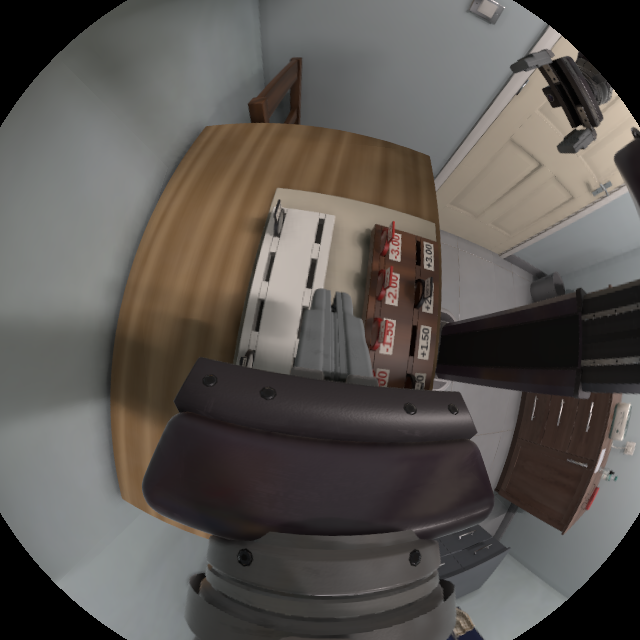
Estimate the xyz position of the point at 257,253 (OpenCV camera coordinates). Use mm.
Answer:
(-83, -88, 282)

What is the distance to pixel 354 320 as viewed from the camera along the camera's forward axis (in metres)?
0.118

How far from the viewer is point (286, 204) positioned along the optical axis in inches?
11.65

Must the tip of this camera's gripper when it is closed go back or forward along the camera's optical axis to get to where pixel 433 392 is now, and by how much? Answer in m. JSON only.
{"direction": "back", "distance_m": 0.084}

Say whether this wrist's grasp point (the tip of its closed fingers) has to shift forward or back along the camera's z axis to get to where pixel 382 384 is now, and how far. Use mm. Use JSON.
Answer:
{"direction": "forward", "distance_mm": 98}

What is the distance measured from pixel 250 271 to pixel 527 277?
211.7cm

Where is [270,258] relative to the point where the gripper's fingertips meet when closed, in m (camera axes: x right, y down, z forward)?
(-0.070, -0.071, 0.124)

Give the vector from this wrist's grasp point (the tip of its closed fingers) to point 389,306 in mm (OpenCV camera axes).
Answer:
(78, -8, 111)

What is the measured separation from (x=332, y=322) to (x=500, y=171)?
3.889 feet

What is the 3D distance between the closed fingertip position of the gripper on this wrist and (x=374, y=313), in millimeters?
124

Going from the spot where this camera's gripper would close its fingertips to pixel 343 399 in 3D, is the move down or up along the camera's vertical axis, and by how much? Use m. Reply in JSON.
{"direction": "down", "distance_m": 0.031}

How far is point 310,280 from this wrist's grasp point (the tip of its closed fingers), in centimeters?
13.2

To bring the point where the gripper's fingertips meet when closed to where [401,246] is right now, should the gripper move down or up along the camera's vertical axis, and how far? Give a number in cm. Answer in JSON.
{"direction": "up", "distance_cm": 9.1}

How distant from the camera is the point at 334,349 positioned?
0.098 metres

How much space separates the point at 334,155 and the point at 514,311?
0.625m

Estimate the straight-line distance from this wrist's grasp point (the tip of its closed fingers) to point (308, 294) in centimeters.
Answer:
11.1

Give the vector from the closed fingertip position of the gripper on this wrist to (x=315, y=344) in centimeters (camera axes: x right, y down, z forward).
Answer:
(-0.8, 1.8, -5.7)

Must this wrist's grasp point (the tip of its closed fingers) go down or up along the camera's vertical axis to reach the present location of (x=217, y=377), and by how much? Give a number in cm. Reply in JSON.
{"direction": "down", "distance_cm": 2.5}

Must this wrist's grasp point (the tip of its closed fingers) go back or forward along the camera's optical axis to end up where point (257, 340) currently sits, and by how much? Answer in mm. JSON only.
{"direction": "forward", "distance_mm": 96}

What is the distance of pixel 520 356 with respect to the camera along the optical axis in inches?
16.93
